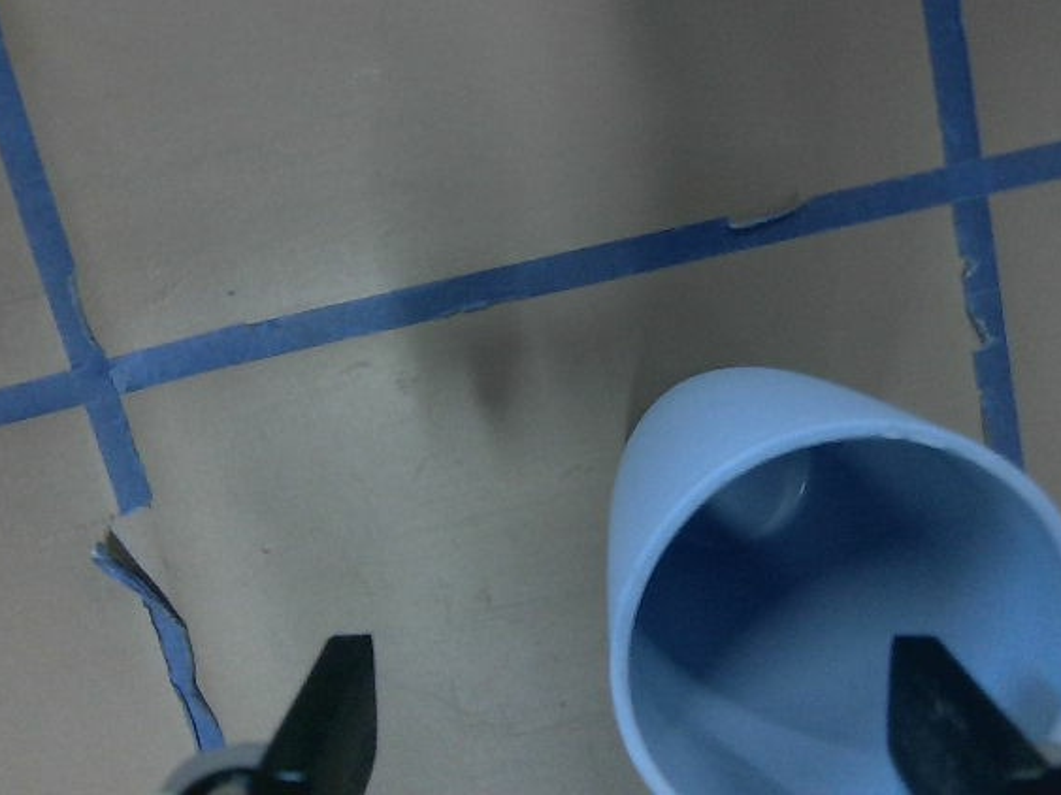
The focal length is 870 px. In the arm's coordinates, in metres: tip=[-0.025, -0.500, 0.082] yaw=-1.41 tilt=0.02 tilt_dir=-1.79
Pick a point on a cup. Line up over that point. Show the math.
Cup: pixel (803, 522)
Where the gripper would land: (627, 659)
Error right in the picture: about 0.054 m
Error up in the picture: about -0.001 m
Picture right, in the arm's axes = (cos(yaw), sin(yaw)) = (cos(-1.41), sin(-1.41)) = (0.160, -0.987)
Picture up, in the arm's axes = (-sin(yaw), cos(yaw)) = (0.987, 0.160)
Move = error right * picture right + error up * picture up = 0.054 * (0.160, -0.987) + (-0.001) * (0.987, 0.160) = (0.008, -0.053) m
Goal = tip + move = (-0.025, -0.500) + (0.008, -0.053) = (-0.017, -0.553) m
Distance to move = sqrt(0.008^2 + (-0.053)^2) = 0.054 m
Lined up to begin with (within 0.02 m)? 0.054 >= 0.02, so no
